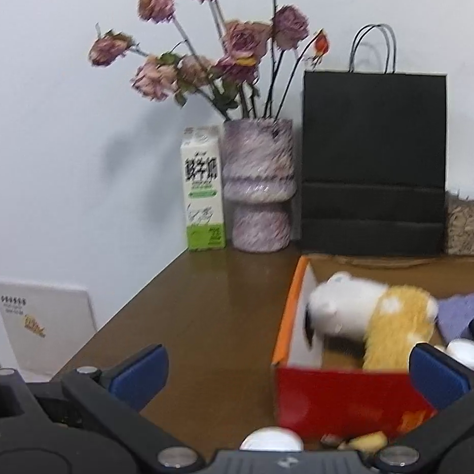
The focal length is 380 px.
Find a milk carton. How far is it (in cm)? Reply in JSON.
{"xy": [201, 141], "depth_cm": 66.5}
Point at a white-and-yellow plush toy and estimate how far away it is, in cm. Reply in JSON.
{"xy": [387, 317], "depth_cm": 31.1}
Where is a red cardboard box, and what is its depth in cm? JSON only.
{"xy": [324, 393], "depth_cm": 23.6}
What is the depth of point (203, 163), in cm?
67.1
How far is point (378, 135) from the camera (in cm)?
61.0
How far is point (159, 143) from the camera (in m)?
0.766
